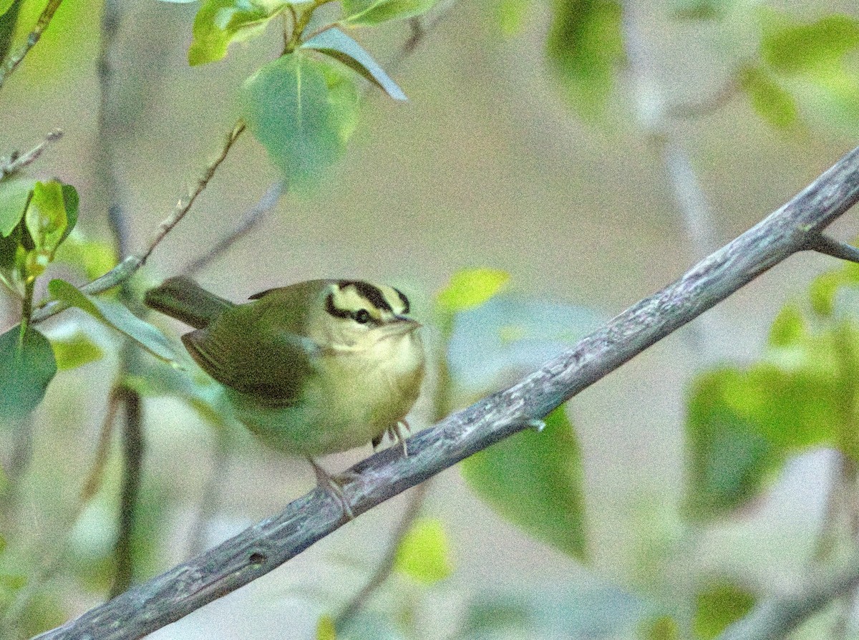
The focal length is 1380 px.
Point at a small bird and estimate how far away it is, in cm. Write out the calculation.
Position in the image: (308, 361)
Edge pixels: (147, 305), (416, 398)
Size in the image = sqrt((416 - 147)^2 + (398 - 305)^2) = 285 px
Real size: about 9.4 cm
Depth = focal length * real size / size in the image = 1380 * 9.4 / 285 = 45.5 cm
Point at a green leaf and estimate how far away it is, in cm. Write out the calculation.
Position in the image: (756, 426)
Edge pixels: (688, 497), (832, 362)
Size in the image = sqrt((832 - 688)^2 + (497 - 362)^2) = 197 px
Real size: about 7.7 cm
Depth = focal length * real size / size in the image = 1380 * 7.7 / 197 = 53.9 cm
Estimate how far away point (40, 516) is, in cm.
53.0
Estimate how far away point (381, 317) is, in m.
0.45
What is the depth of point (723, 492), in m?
0.56
